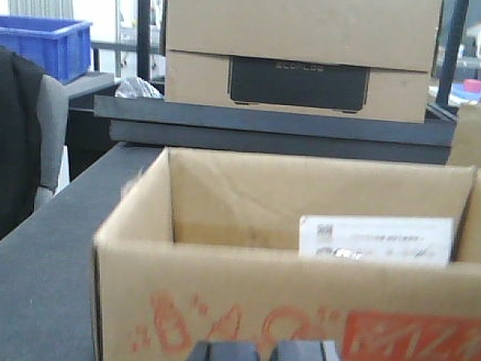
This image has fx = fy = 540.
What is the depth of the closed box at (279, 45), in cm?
92.2
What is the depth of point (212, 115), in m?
0.936
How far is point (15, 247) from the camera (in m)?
0.572
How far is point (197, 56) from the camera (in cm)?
93.5
